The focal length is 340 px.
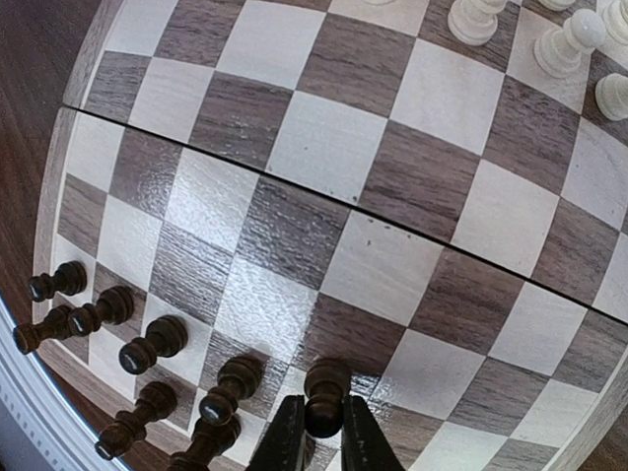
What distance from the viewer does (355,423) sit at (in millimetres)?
74

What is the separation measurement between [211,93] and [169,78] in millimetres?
21

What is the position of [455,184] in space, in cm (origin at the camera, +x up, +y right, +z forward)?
(1.5, 4.2, 9.3)

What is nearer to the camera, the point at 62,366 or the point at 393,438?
the point at 393,438

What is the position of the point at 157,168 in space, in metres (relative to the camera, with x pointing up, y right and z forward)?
(0.024, -0.057, 0.111)

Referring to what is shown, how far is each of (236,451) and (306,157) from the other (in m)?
0.124

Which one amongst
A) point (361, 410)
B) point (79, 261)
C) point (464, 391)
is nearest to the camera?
point (361, 410)

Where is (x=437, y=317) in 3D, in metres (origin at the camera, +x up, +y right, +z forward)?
(-0.026, 0.039, 0.099)

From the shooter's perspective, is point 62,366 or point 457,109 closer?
point 457,109

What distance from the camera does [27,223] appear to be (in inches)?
6.45

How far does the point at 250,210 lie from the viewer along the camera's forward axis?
106mm

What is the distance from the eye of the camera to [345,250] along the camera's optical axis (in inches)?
4.01

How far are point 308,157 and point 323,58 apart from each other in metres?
0.033

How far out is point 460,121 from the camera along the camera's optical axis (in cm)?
9.0

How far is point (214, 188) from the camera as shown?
0.107 meters

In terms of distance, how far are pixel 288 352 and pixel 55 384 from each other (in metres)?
0.208

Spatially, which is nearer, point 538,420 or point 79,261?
point 538,420

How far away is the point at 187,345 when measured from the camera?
0.387 feet

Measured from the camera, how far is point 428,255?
3.83 inches

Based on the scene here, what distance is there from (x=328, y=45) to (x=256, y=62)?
0.024 m

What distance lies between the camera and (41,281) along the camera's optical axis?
0.103m

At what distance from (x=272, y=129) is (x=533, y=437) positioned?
153 millimetres

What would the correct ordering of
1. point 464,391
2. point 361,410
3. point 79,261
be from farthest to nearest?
point 79,261 → point 464,391 → point 361,410
